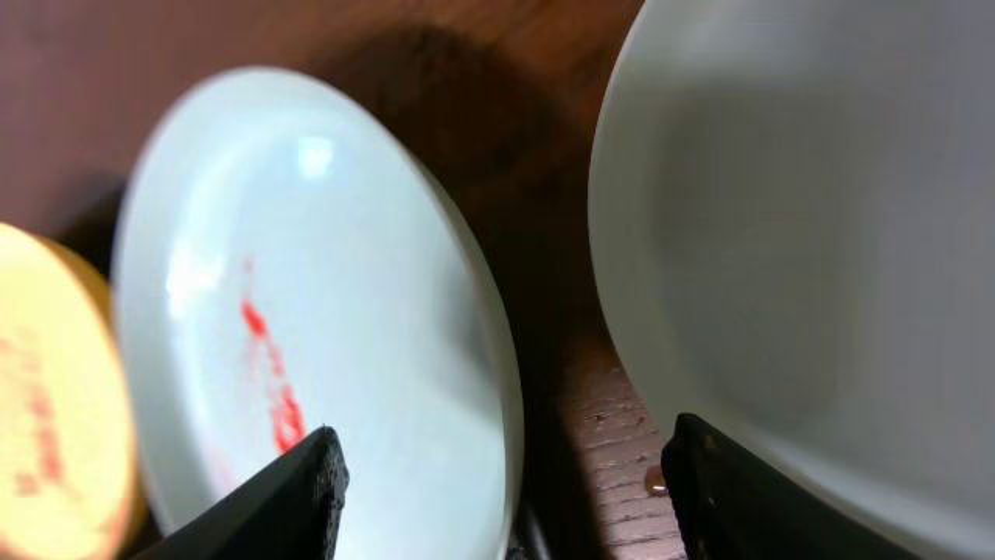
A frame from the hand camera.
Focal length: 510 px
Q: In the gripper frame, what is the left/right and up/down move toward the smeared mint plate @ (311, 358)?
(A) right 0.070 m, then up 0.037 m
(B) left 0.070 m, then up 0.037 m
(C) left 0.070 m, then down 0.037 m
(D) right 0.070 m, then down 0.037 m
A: (C)
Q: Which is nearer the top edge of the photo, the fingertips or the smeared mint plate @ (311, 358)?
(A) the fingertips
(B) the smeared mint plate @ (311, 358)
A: (B)
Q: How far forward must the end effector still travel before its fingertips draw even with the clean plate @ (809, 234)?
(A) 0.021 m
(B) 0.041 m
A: (B)
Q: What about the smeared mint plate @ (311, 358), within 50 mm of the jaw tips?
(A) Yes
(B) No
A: (B)
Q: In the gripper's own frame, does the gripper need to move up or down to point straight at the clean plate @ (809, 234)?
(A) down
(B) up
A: (B)
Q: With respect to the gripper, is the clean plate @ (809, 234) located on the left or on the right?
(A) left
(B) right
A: (B)
